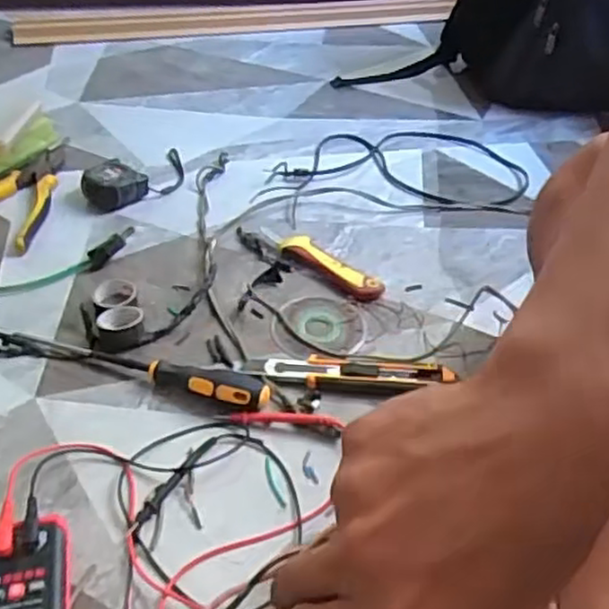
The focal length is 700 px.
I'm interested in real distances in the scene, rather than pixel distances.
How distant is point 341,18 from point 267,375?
95.1cm

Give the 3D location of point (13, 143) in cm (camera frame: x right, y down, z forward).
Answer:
(-35.7, -19.8, 84.5)

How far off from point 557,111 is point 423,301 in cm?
55.1

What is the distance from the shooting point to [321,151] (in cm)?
95.2

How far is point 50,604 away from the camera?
463 mm

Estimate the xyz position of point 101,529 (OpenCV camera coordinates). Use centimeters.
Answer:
(-15.0, 16.6, 52.8)

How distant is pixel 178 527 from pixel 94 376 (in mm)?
176

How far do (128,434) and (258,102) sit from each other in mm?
644

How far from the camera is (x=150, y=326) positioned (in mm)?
685

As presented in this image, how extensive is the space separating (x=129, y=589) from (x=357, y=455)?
319 mm

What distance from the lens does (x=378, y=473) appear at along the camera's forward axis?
237mm

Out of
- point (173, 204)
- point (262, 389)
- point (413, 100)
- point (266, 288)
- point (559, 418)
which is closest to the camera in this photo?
point (559, 418)

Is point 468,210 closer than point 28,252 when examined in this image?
No

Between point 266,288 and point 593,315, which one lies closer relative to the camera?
point 593,315

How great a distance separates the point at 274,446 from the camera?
0.594m

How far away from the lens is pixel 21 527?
49.5 centimetres

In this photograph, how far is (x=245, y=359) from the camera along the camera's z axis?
0.657 meters

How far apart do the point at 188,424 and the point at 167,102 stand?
0.622 m

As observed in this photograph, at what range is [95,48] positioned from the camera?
1.196m

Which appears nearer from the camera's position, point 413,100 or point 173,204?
point 173,204

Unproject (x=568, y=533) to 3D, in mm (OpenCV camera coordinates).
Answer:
(80, 69, 217)

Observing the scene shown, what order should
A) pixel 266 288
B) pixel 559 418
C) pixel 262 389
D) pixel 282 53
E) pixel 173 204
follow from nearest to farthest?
1. pixel 559 418
2. pixel 262 389
3. pixel 266 288
4. pixel 173 204
5. pixel 282 53

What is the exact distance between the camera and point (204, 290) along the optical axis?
0.702 meters
